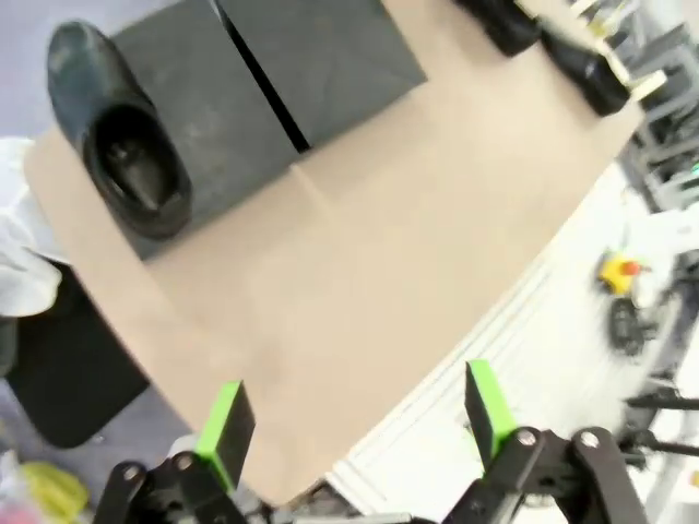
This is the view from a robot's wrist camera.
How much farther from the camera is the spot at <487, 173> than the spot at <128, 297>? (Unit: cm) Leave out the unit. 17.3
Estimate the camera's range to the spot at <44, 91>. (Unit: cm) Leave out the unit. 116.6
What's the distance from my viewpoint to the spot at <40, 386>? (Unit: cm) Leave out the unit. 73.2
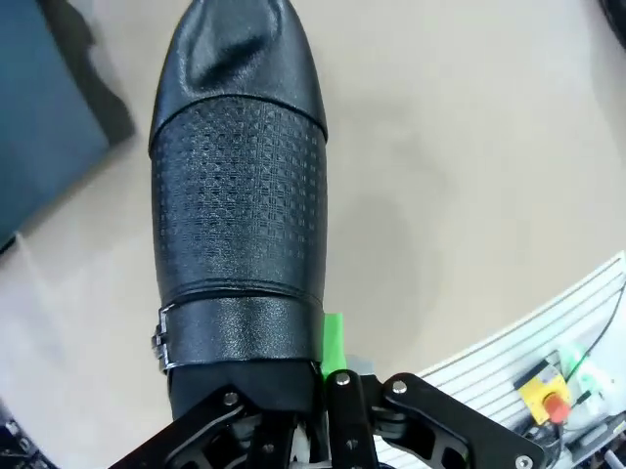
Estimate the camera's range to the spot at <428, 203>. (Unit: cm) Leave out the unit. 30.8
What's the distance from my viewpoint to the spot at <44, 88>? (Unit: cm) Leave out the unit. 21.3
